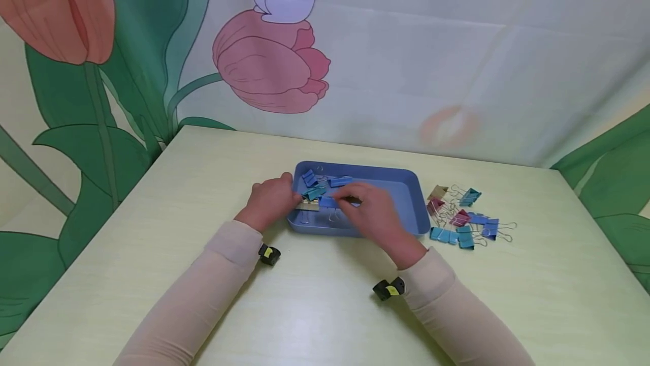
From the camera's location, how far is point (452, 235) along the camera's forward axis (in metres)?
0.53

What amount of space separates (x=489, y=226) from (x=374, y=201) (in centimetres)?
32.9

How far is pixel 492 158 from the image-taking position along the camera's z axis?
715 millimetres

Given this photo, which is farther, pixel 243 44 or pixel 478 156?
pixel 478 156

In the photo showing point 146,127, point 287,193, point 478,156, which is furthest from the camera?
point 478,156

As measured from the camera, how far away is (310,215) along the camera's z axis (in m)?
0.54

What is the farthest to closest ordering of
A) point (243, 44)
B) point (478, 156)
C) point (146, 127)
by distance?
point (478, 156) → point (146, 127) → point (243, 44)

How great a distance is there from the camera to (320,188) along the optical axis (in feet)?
1.90

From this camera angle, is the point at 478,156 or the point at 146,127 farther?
the point at 478,156

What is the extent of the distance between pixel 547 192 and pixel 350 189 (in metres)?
0.57

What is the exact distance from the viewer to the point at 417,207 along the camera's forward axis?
0.57 metres

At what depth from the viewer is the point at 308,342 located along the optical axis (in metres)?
0.39

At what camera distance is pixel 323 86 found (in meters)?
0.58

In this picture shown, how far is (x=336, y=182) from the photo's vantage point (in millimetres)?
594

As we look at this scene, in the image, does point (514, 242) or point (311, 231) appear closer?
point (311, 231)

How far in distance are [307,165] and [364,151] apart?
0.17 meters

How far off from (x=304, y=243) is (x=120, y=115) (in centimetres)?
41.7

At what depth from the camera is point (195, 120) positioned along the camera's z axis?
68.6cm

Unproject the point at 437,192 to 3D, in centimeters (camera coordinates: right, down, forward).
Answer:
(22.5, 2.6, 57.9)

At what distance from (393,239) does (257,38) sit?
0.46m

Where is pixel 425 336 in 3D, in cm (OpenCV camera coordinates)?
(13.9, 25.6, 40.5)

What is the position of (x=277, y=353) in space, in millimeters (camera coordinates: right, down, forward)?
(-76, 266, 378)

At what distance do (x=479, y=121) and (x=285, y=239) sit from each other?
534 mm
